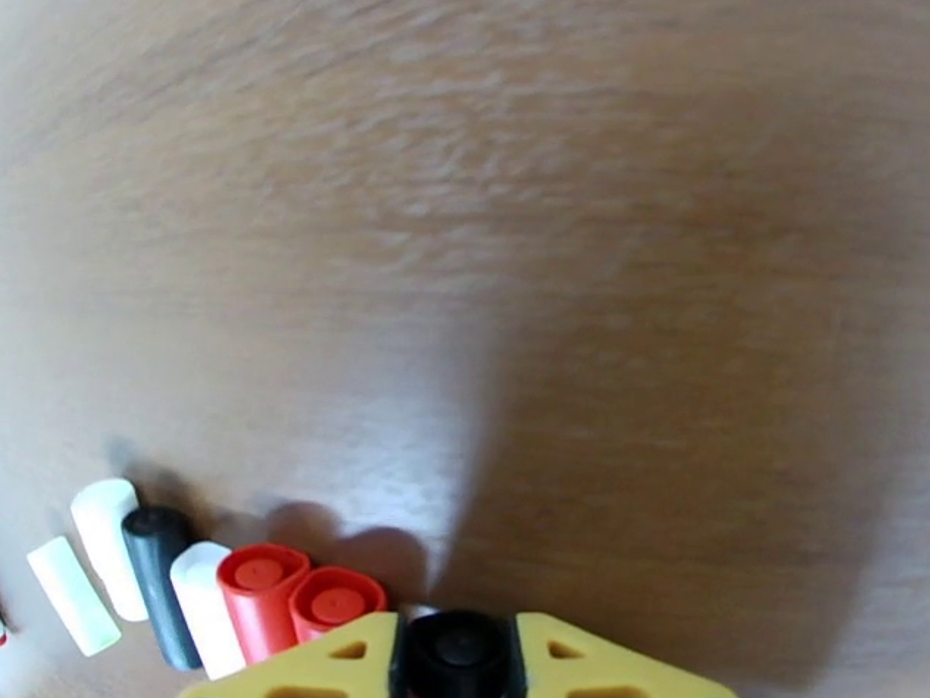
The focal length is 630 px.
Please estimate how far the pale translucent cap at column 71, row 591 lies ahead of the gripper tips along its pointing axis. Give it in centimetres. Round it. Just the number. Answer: 3
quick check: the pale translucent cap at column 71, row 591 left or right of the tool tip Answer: left
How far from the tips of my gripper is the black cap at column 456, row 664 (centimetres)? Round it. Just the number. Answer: 1
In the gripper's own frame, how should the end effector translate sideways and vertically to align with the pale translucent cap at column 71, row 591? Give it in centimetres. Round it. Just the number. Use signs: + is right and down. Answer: (-12, 5)
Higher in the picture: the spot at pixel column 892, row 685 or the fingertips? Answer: the fingertips
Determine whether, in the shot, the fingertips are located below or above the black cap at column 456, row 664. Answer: above
